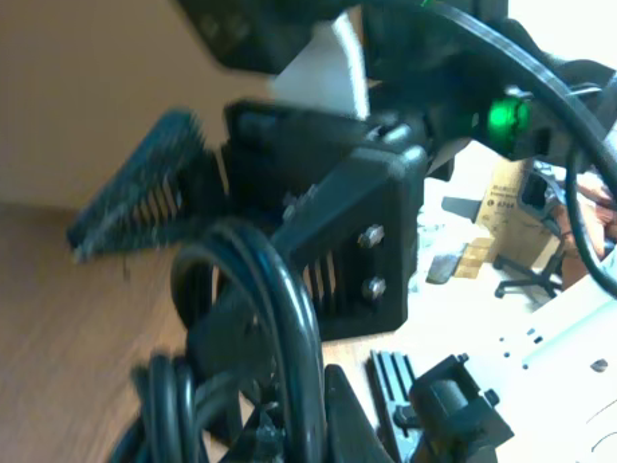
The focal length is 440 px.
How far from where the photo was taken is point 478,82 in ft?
0.733

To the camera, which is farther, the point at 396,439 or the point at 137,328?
the point at 137,328

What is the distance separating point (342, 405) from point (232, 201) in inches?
6.42

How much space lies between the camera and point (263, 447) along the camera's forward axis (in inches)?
2.39

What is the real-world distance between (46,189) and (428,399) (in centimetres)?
81.1

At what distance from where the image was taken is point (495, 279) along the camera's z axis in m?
2.580

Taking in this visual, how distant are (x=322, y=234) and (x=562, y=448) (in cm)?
182.9

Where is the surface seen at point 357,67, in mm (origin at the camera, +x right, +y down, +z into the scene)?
(19, -62, 165)

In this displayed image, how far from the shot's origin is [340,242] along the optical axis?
5.27 inches

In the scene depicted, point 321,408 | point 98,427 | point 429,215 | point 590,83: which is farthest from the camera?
point 429,215

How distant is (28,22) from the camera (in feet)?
2.391

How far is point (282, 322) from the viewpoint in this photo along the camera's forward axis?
0.239 feet

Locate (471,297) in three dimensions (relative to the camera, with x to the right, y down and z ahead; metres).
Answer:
(0.898, 0.362, 2.373)

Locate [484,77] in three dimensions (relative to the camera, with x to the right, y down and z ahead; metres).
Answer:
(0.091, -0.080, 0.222)

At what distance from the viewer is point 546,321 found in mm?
388

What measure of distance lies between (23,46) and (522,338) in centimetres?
87.0

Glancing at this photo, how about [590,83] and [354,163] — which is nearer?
[354,163]

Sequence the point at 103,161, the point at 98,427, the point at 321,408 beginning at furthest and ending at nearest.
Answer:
1. the point at 103,161
2. the point at 98,427
3. the point at 321,408

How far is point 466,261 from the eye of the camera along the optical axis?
245.4 cm

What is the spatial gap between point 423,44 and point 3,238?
0.807 m

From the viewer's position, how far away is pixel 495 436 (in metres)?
0.386

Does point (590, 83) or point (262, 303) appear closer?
point (262, 303)

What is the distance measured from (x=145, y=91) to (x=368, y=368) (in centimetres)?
60.7
